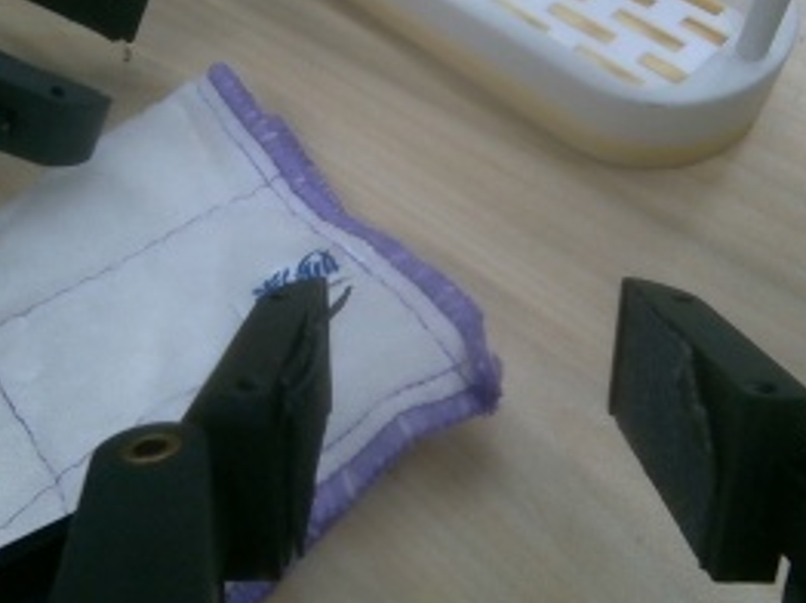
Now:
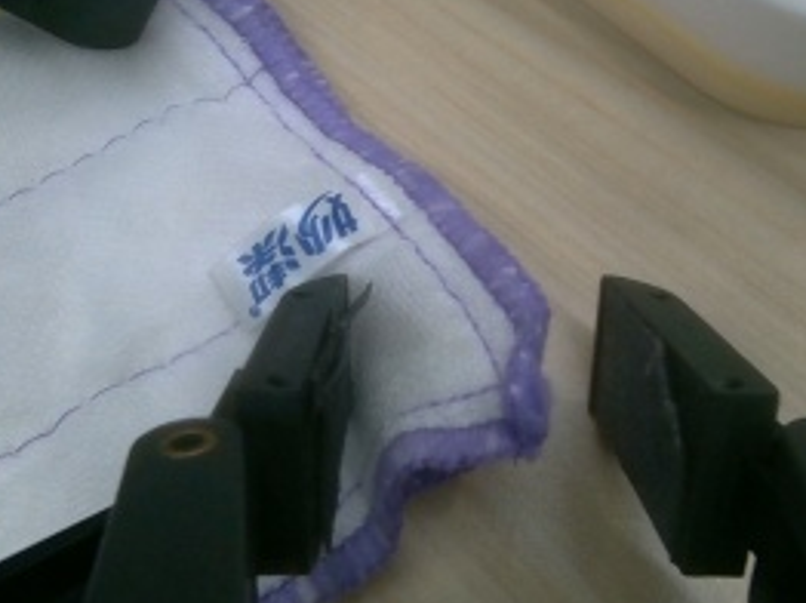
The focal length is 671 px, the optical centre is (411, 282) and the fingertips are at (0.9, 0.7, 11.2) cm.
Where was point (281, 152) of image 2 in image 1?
[288, 229]
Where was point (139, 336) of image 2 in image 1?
[192, 363]
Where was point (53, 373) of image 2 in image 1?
[134, 391]
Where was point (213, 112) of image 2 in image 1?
[243, 207]
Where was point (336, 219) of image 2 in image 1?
[324, 265]
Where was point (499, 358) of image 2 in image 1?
[450, 347]
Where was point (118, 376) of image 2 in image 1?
[177, 391]
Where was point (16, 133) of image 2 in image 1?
[102, 229]
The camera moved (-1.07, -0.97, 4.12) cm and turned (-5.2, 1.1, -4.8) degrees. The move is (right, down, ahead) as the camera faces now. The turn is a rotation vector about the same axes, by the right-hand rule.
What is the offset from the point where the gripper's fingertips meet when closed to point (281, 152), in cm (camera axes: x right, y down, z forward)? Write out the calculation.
In image 1: (288, 229)
Lens distortion: small
With the camera's turn undone = (288, 229) rotated by (5.2, -1.1, 4.8) degrees = (281, 156)
Parallax in y = 156 - 152 = 4 px, too small to triangulate
Estimated depth ≈ 10.7 cm
Right of the camera = (x - centre x) * depth / focal length = (281 - 411) * 10.7 / 671 = -2.1 cm
Down from the camera = (y - centre y) * depth / focal length = (152 - 282) * 10.7 / 671 = -2.1 cm
From the fingertips = (right, down, depth) - fingertips = (-2.1, -2.1, 10.7) - (0.9, 0.7, 11.2) = (-3.0, -2.8, -0.5) cm
Between the fingers? no
